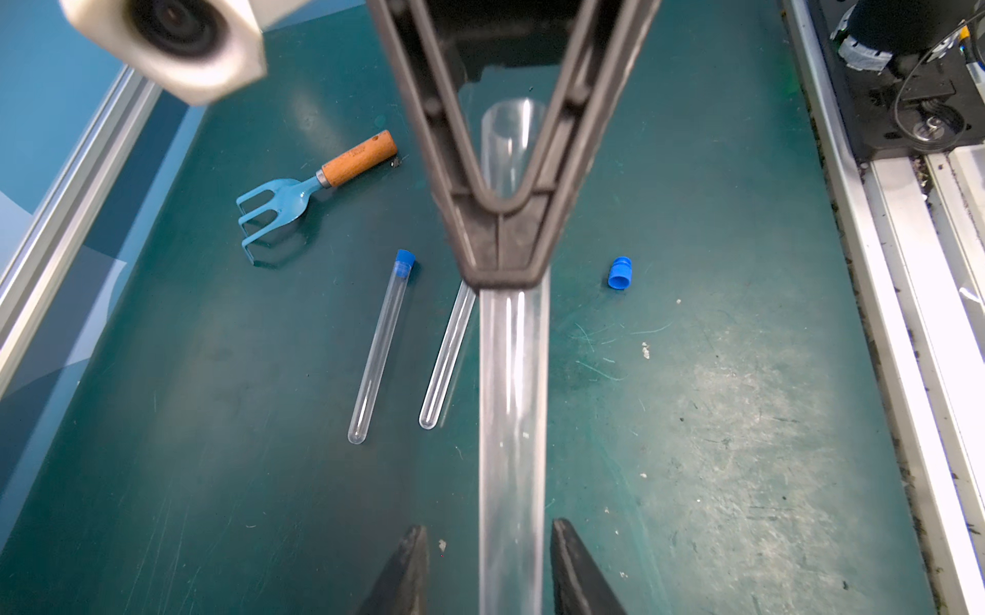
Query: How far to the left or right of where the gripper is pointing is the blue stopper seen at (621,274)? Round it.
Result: 10cm to the right
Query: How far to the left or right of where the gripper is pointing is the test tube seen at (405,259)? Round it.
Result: 7cm to the left
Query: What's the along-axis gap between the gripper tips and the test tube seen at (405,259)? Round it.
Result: approximately 23cm
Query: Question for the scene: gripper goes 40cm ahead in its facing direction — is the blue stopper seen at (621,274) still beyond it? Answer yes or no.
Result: no
